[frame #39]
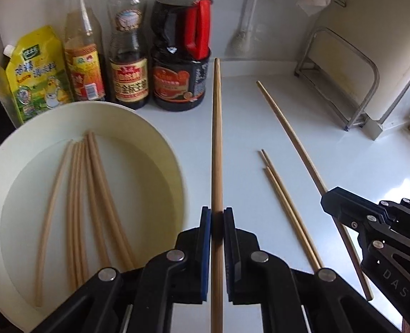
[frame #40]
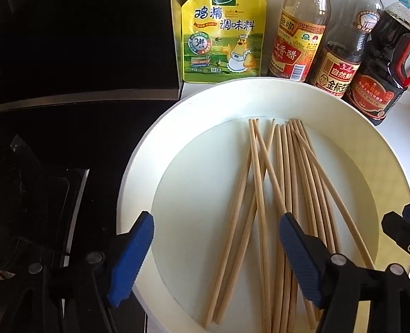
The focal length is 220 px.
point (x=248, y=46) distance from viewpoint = 28.8 cm
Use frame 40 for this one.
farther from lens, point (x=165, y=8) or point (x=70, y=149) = point (x=70, y=149)
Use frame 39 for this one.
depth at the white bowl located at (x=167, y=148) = 23.7 cm
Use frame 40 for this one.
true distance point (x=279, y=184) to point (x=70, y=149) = 28.9 cm
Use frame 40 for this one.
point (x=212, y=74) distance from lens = 32.2 cm
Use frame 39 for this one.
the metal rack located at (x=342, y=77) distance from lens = 38.5 cm
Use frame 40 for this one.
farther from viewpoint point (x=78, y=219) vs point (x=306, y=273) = point (x=78, y=219)
